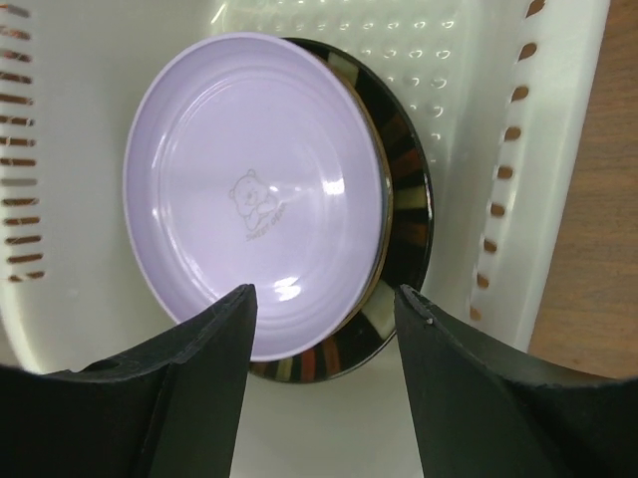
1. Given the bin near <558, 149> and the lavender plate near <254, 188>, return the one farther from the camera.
the lavender plate
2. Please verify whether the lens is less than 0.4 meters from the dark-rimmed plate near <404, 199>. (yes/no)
yes
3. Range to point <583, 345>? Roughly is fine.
approximately 25 centimeters
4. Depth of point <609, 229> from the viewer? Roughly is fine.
approximately 23 centimeters
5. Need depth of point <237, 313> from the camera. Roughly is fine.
approximately 12 centimeters
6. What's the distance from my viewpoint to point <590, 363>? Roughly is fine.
approximately 25 centimeters
